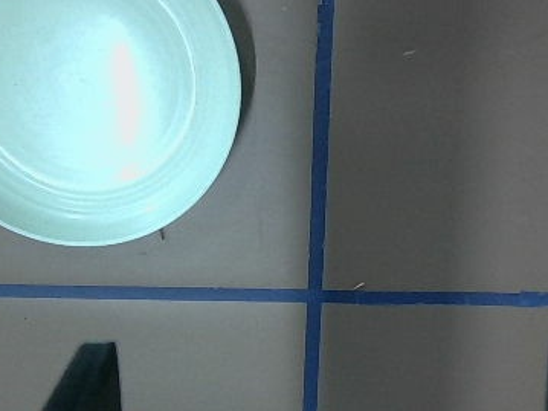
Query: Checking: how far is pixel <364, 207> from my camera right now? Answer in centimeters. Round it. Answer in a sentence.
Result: That's 46 cm.
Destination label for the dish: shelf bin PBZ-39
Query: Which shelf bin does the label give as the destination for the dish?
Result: The label gives shelf bin PBZ-39.
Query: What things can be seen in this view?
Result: Pale green dish, blue strips, grey surface, dark gripper tip
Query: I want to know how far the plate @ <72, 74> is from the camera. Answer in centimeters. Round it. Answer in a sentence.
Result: It's about 42 cm away.
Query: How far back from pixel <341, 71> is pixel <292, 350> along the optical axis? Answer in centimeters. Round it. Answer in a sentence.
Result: Pixel <292, 350> is 7 cm farther back.
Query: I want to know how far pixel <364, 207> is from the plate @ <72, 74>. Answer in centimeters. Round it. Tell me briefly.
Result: Approximately 20 cm.
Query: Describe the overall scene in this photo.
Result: A pale mint-green round dish sits on a grey surface, partly cut off by the photo's edge. Blue strips cross on the surface and divide it into sections. A dark shape, probably part of the gripper, pokes in from the bottom edge.
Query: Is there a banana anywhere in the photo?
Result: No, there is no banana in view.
